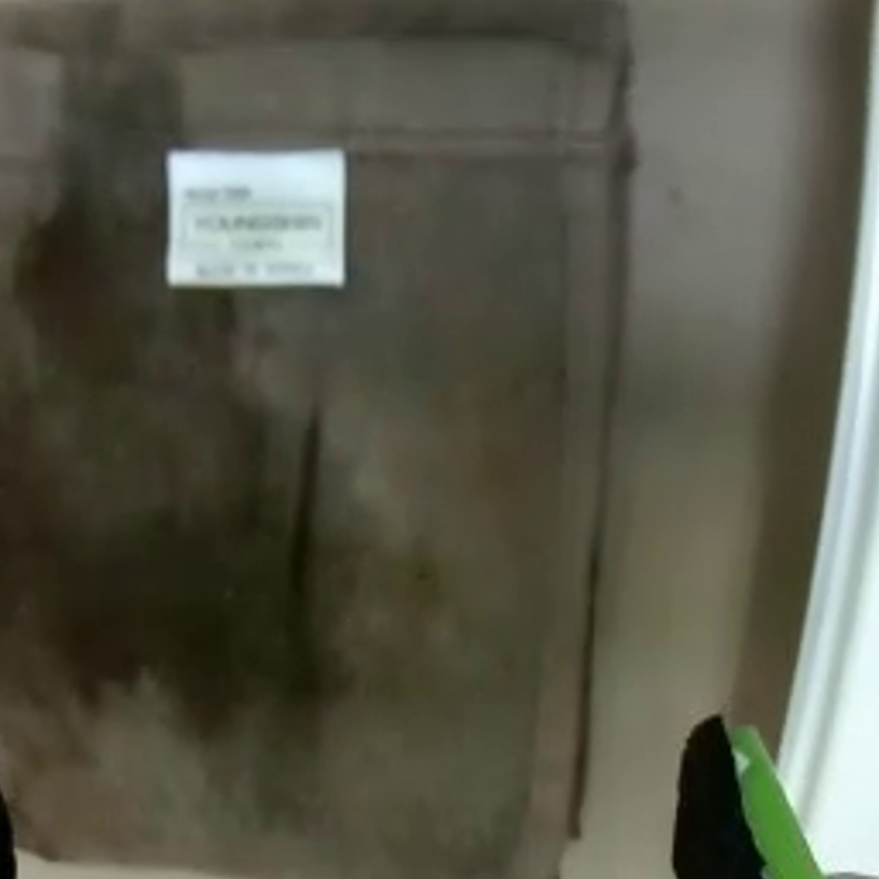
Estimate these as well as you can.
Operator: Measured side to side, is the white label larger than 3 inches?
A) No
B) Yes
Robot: A
